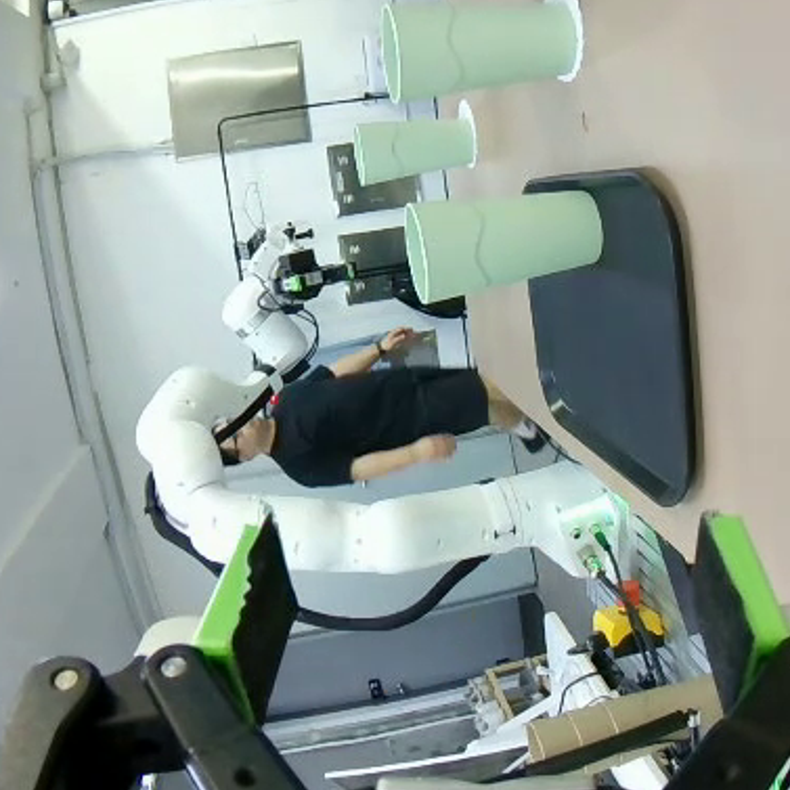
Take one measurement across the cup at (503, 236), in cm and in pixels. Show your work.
True size ≈ 6.8 cm
Edges: (497, 200), (511, 281)
Size in the image = √((511 − 497)² + (281 − 200)²) = 82 px
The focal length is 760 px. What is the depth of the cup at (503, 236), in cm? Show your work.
Distance from the camera = focal length × true size / size in the image = 760 × 6.8 / 82 = 63.0 cm
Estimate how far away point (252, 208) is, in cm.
415.2
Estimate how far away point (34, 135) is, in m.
3.57
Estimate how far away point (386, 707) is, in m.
4.78
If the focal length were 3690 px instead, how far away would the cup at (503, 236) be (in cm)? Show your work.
Distance from the camera = focal length × true size / size in the image = 3690 × 6.8 / 82 = 306.0 cm
